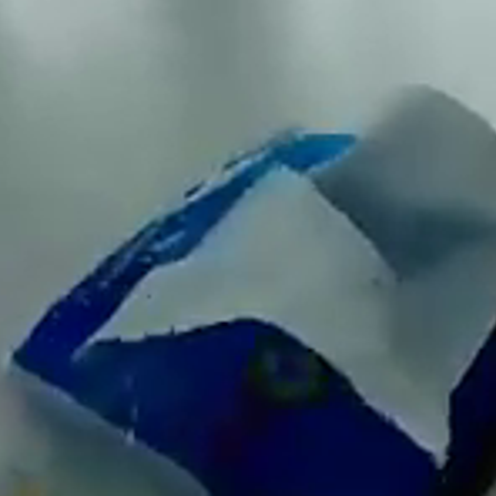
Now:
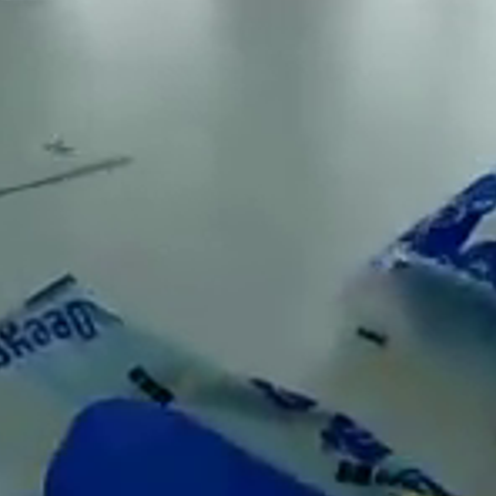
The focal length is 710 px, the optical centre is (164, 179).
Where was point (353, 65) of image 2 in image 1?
[211, 28]
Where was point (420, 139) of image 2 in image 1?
[263, 111]
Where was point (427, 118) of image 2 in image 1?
[283, 81]
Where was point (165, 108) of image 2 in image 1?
out of view
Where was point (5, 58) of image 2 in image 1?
out of view
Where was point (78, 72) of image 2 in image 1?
out of view
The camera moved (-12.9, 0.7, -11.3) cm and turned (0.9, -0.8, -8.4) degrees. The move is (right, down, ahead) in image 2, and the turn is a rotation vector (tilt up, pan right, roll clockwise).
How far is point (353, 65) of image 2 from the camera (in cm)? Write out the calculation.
Match in image 1: (211, 28)
Lens distortion: too large to triangulate
Depth ≈ 70.4 cm
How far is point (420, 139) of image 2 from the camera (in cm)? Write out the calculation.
Match in image 1: (263, 111)
Lens distortion: too large to triangulate
Depth ≈ 51.8 cm
